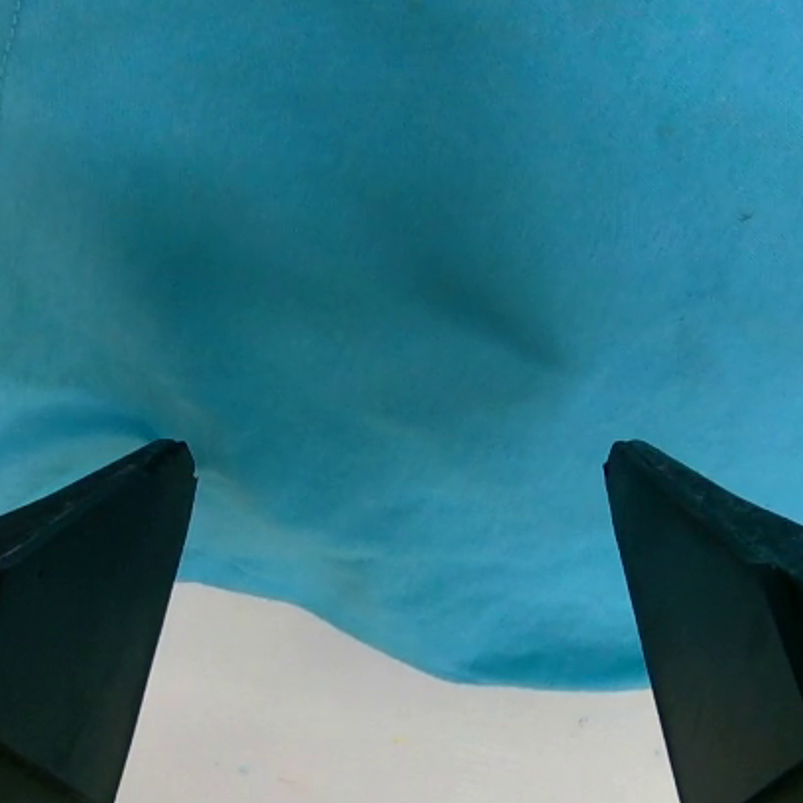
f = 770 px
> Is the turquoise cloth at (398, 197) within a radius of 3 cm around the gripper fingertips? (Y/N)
N
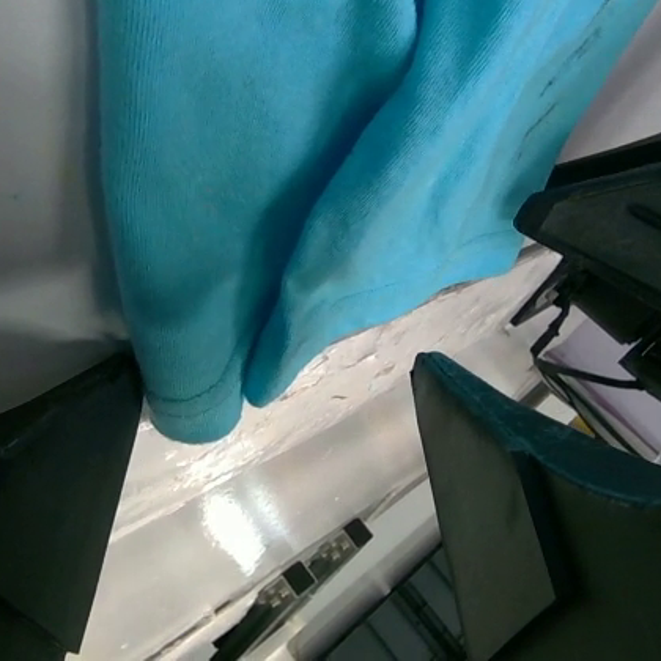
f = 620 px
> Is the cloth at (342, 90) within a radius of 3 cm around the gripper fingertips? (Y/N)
N
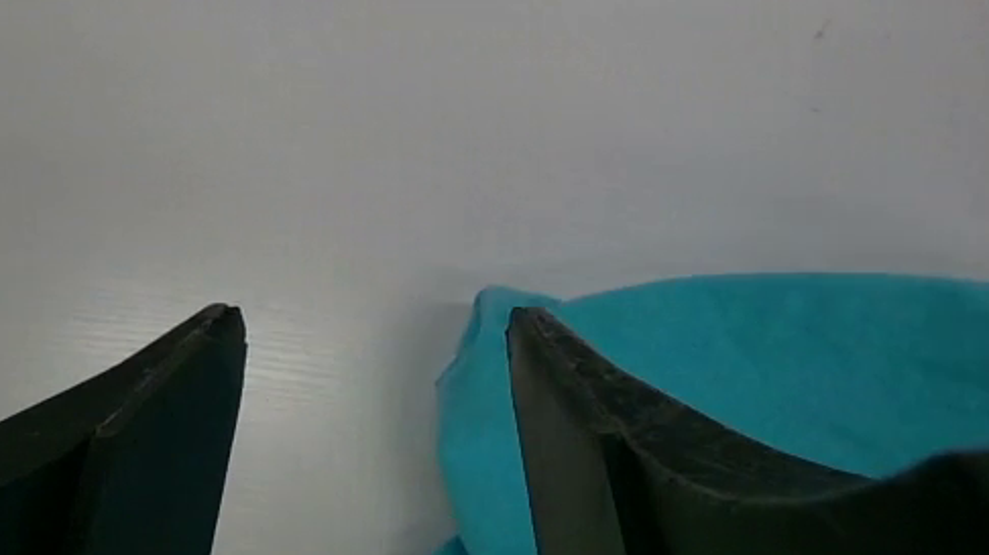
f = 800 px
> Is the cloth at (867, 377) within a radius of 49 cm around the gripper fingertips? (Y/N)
Y
